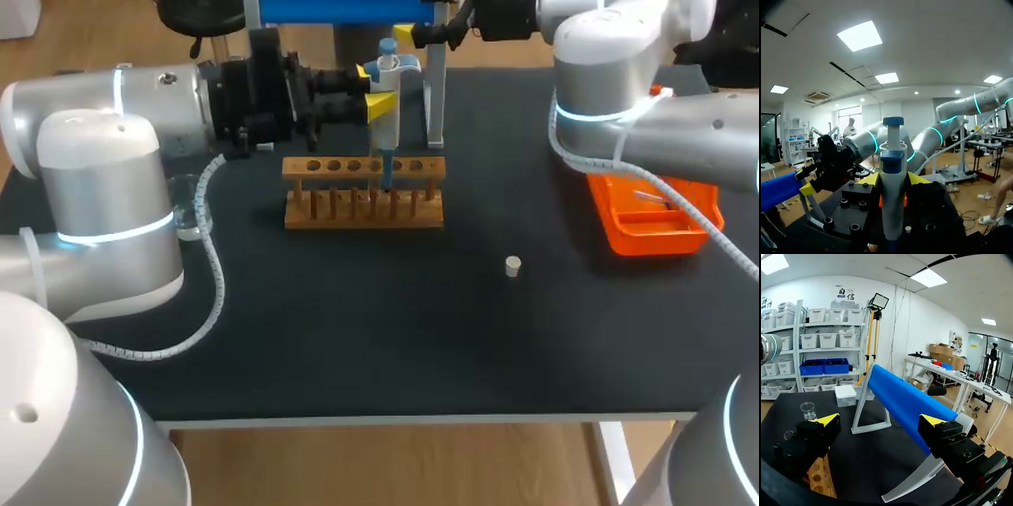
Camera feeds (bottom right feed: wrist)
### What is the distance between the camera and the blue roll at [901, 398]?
Close to 192 mm.

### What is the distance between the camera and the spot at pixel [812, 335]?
Close to 1273 mm.

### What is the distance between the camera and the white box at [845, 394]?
Close to 538 mm.

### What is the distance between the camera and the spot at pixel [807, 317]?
Close to 1443 mm.

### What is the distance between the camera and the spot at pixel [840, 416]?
Close to 468 mm.

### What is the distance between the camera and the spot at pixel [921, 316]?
Close to 2658 mm.

